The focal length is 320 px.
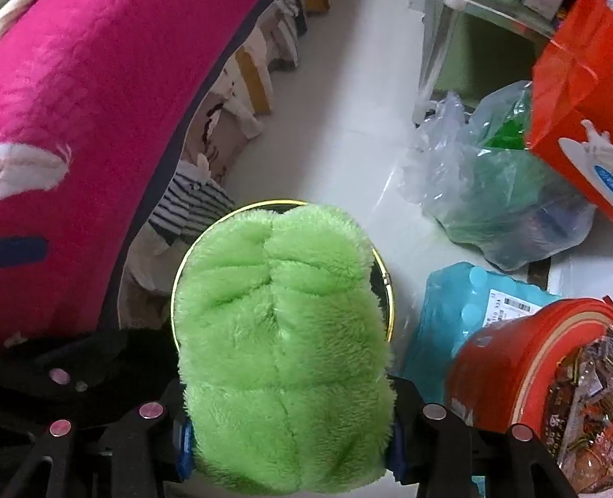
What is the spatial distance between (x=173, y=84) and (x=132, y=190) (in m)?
0.141

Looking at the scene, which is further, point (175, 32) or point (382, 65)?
point (382, 65)

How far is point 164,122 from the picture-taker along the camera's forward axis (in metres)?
0.341

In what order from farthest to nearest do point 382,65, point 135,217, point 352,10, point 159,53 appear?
point 352,10 > point 382,65 > point 135,217 > point 159,53

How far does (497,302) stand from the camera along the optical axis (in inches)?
15.10

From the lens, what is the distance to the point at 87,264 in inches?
10.93

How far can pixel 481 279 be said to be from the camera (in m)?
0.394

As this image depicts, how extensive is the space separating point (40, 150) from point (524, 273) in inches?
29.46

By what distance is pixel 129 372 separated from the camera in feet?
0.890

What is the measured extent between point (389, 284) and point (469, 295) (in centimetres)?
16.1

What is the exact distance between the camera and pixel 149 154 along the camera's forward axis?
335mm

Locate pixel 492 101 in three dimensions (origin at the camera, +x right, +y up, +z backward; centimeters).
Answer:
(28.4, 23.0, -38.4)

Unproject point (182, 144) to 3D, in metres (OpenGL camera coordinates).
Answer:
(-0.173, 0.151, -0.407)

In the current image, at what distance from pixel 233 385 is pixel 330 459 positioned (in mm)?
31

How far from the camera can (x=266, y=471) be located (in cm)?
6.4

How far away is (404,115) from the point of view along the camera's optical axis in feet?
2.114

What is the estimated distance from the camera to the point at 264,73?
543 mm

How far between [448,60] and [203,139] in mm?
419

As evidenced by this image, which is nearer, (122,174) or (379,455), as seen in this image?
(379,455)

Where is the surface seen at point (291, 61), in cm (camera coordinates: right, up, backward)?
(-3.0, 44.0, -64.5)

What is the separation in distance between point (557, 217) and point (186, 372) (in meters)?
0.454

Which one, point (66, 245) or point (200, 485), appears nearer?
point (66, 245)

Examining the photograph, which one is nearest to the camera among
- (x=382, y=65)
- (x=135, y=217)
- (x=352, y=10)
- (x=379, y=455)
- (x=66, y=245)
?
(x=379, y=455)
